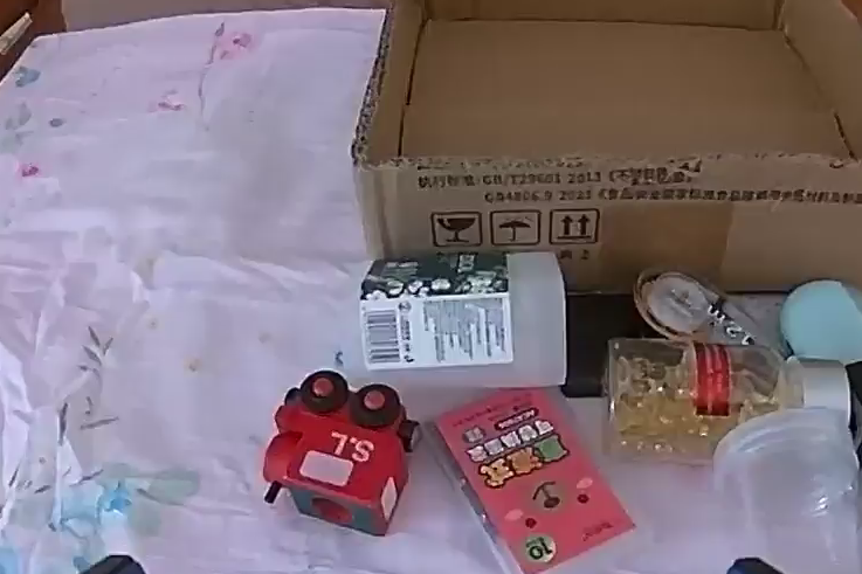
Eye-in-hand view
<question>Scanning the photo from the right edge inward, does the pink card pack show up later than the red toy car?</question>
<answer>No.</answer>
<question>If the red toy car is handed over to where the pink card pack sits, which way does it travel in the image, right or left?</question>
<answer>Right.</answer>
